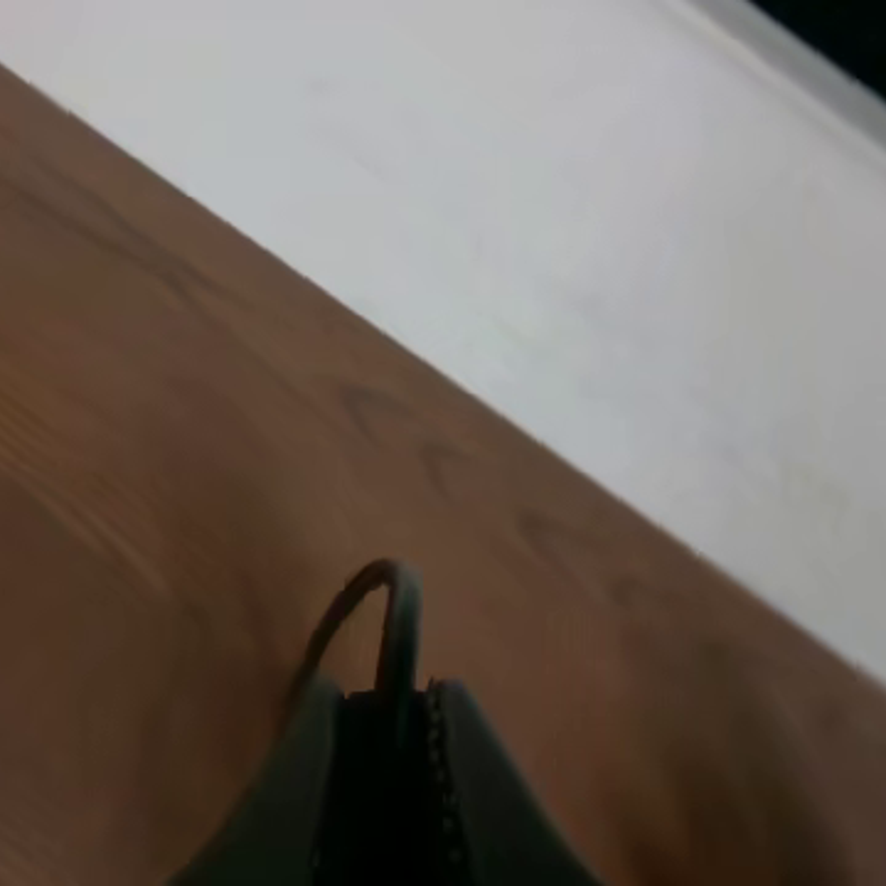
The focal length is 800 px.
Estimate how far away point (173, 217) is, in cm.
72.6
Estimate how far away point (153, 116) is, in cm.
71.5
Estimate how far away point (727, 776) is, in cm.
63.4
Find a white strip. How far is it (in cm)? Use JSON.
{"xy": [705, 323], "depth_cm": 64.3}
